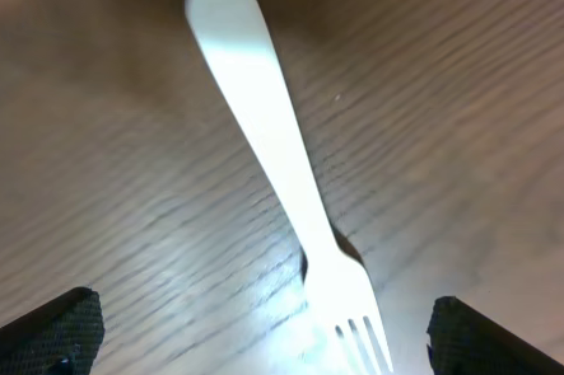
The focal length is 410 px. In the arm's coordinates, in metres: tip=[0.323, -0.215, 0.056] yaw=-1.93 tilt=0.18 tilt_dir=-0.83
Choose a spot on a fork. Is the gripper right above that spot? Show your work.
Fork: at (224, 17)
Where the gripper would land: (249, 221)
Gap right in the image ~ -0.008 m
Gap up in the image ~ 0.072 m
Image right, in the arm's axes = (cos(yaw), sin(yaw)) = (cos(-1.93), sin(-1.93)) = (-0.352, -0.936)
Image up, in the arm's axes = (-sin(yaw), cos(yaw)) = (0.936, -0.352)
Move = gap right * image right + gap up * image up = -0.008 * (-0.352, -0.936) + 0.072 * (0.936, -0.352) = (0.070, -0.018) m
Target = tip + move = (0.323, -0.215) + (0.070, -0.018) = (0.393, -0.233) m
Distance to move = sqrt(0.070**2 + (-0.018)**2) = 0.072 m
Lined up (within 0.02 m)? 0.072 >= 0.02, so no
